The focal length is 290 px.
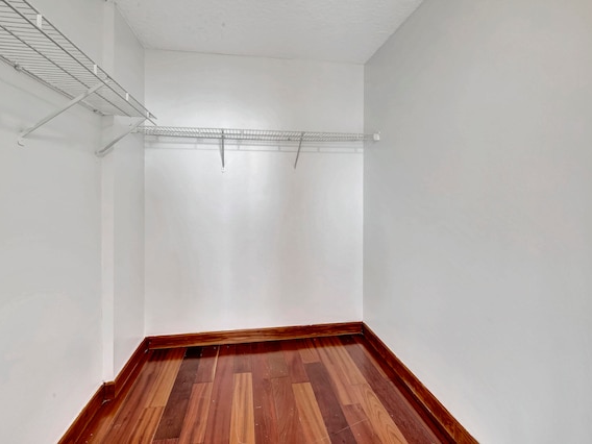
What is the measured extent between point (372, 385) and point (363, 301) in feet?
2.53

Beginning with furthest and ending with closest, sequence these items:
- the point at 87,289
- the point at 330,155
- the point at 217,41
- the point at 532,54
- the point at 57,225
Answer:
1. the point at 330,155
2. the point at 217,41
3. the point at 87,289
4. the point at 57,225
5. the point at 532,54

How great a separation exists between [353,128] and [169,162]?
1517 mm

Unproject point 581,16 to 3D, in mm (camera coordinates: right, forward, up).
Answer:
(865, 869, 625)

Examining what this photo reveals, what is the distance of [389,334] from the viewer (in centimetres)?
205

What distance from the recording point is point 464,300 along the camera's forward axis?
1.36 m

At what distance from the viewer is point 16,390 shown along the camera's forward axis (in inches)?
40.8

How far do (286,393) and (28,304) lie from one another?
53.2 inches

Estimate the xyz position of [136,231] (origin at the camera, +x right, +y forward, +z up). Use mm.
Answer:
(-1117, 1998, -69)

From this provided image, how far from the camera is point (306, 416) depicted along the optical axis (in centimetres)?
154

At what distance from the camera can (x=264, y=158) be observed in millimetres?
2307

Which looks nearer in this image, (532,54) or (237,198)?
(532,54)

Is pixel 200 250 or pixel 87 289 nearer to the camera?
pixel 87 289

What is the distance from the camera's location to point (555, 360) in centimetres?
96

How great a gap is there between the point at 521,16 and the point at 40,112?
1883 millimetres

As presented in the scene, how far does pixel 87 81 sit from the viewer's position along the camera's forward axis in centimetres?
127

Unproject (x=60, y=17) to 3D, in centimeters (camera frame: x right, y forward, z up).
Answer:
(-102, 125, 89)

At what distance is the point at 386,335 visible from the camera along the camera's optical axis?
2098 millimetres

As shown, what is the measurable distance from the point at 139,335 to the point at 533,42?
2679 millimetres

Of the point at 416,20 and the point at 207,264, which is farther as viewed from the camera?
the point at 207,264

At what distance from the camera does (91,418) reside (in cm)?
150

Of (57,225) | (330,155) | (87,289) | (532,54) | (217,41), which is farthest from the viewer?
(330,155)

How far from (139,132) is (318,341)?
6.87 feet
